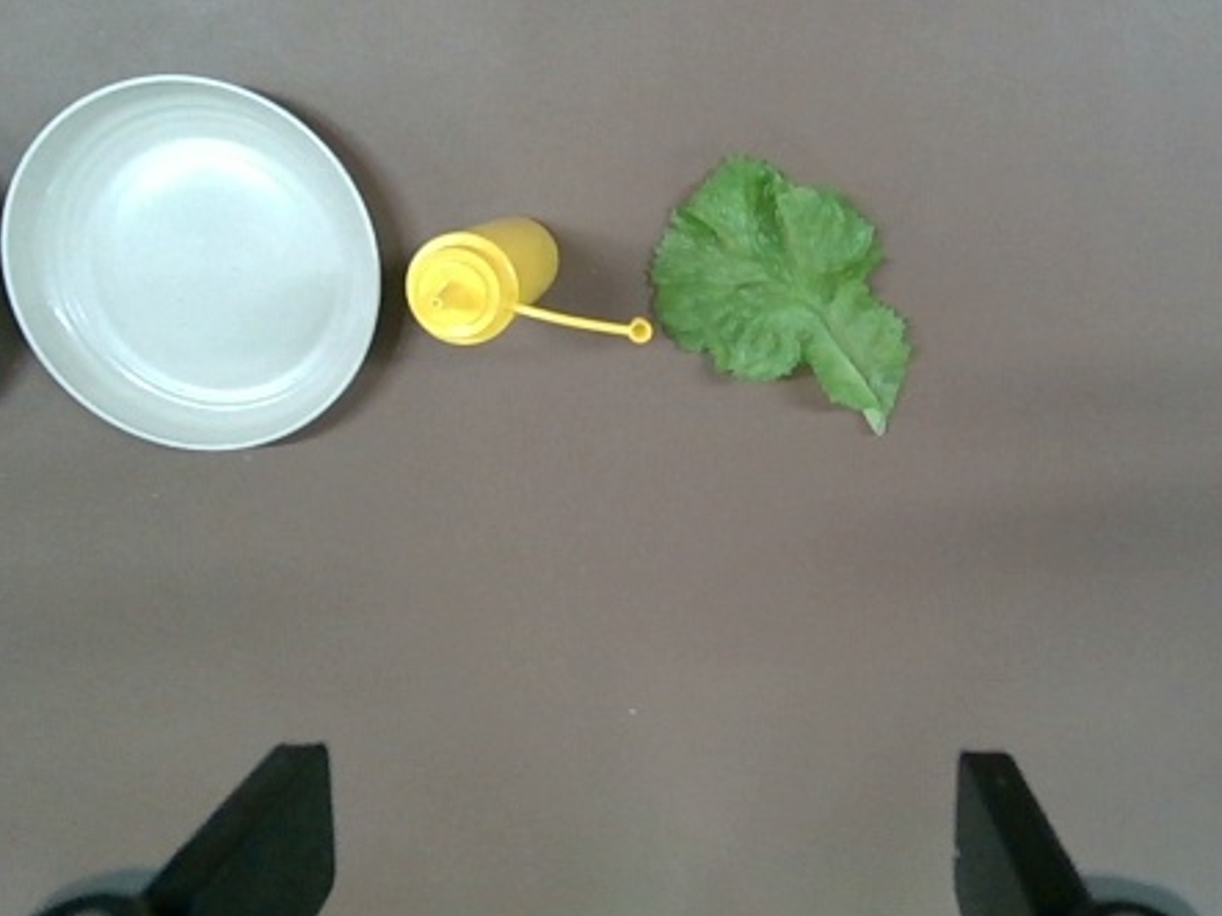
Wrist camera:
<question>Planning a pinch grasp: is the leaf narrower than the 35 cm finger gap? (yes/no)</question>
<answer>Yes</answer>
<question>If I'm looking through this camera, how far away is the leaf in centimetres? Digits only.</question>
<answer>57.8</answer>
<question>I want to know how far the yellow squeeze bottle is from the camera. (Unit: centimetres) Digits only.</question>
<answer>43.8</answer>
